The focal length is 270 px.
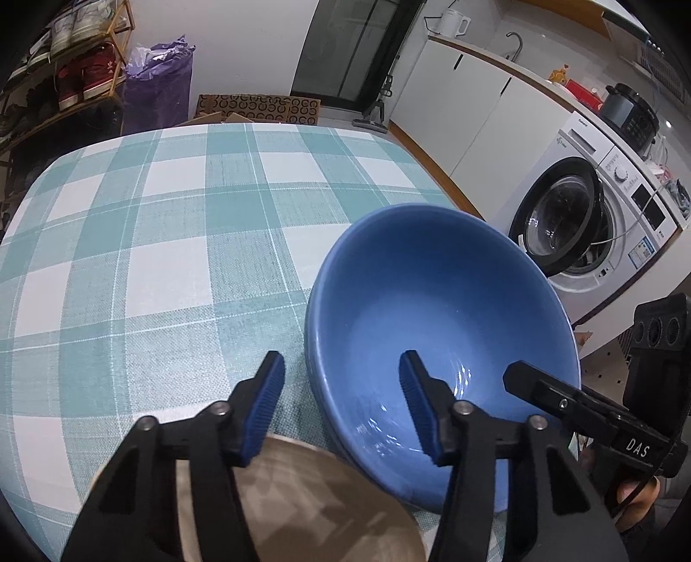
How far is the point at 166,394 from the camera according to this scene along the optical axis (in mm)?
137

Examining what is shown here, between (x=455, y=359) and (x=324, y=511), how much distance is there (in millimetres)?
136

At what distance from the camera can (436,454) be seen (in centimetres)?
6.3

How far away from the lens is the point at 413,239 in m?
0.159

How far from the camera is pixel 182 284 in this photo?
18.4 centimetres

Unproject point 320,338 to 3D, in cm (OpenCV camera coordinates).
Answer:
(-0.8, 1.8, 9.2)

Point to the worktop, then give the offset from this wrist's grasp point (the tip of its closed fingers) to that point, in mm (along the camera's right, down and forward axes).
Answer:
(173, 243), offset (-153, -74, 70)

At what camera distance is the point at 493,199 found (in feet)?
3.700

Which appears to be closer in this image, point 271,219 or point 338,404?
point 338,404

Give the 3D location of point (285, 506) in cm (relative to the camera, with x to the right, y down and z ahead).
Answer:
(-3.3, 12.5, 10.9)

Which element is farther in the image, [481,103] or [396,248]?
[481,103]

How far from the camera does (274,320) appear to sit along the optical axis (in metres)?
0.195

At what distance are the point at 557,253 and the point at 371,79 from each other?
5.326 feet

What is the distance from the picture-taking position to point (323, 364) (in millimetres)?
91

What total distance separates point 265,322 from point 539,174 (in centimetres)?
114.2

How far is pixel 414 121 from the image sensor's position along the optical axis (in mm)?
1504

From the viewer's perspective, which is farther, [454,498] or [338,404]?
[338,404]

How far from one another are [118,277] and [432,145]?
5.577 feet
